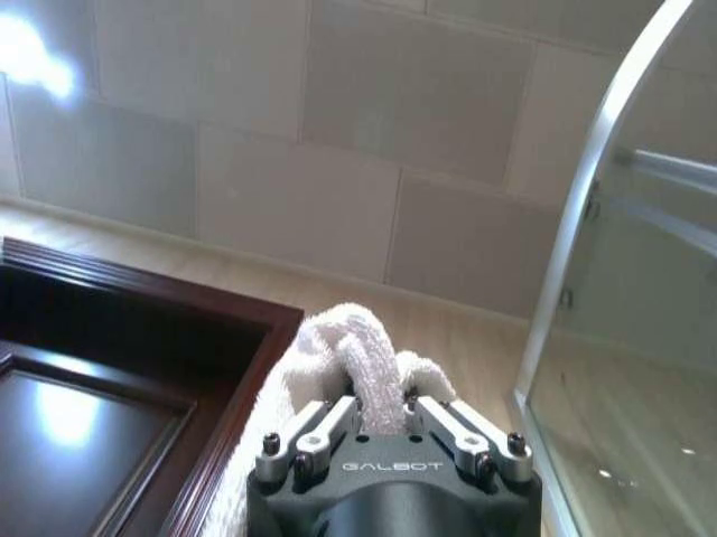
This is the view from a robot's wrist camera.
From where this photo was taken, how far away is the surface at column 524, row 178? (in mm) Depth: 1041 mm.
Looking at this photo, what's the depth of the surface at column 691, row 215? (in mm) Roughly 473 mm from the viewpoint.
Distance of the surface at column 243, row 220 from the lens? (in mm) The surface at column 243, row 220 sits about 1167 mm away.
